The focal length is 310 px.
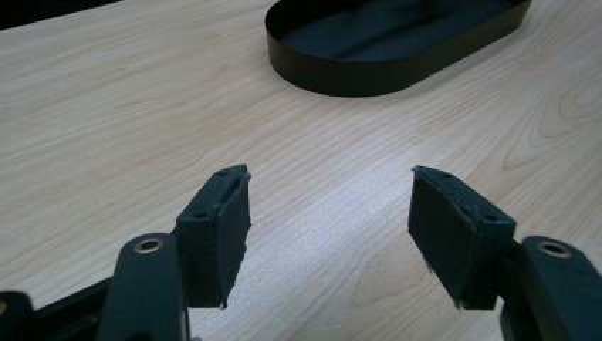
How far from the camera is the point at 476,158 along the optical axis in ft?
0.64

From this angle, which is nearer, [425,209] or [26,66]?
[425,209]

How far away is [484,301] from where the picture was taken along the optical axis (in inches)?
2.94

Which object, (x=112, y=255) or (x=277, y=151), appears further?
(x=277, y=151)

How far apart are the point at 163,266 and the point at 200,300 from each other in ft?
0.06

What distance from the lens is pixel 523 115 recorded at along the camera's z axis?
220 millimetres

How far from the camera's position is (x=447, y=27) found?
30.8 cm

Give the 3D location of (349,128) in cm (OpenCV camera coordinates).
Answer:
(3.4, -3.0, 21.7)

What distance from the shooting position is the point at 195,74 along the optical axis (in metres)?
0.27

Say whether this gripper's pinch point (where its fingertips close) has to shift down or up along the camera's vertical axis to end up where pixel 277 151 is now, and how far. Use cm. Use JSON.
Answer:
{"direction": "up", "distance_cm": 2.0}

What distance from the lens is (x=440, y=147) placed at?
0.20 meters

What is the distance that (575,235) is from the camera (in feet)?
0.52

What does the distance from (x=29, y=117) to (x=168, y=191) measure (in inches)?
5.99

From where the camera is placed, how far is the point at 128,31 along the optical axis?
33.1 cm

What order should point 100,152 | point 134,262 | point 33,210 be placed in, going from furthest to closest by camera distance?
point 100,152 > point 33,210 > point 134,262

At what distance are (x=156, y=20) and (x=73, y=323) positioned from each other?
372 millimetres

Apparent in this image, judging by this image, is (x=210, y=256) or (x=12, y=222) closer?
(x=210, y=256)

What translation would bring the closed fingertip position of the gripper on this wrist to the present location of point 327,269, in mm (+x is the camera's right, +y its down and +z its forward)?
(3, 40, 35)

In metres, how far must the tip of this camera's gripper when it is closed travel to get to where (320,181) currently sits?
0.07

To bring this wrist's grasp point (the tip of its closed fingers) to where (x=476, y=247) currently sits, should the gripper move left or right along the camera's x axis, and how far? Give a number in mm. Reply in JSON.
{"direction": "right", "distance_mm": 31}

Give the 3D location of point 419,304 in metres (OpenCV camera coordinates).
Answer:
(0.053, 0.060, 0.137)

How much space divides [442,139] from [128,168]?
0.678ft

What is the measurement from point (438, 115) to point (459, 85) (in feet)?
0.15

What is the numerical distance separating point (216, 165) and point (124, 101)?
0.11m

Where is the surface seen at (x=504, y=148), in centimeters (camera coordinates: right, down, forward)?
(13.2, -1.5, 19.9)

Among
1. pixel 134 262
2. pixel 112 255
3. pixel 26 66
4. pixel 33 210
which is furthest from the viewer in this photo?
pixel 26 66

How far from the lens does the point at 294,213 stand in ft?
0.56
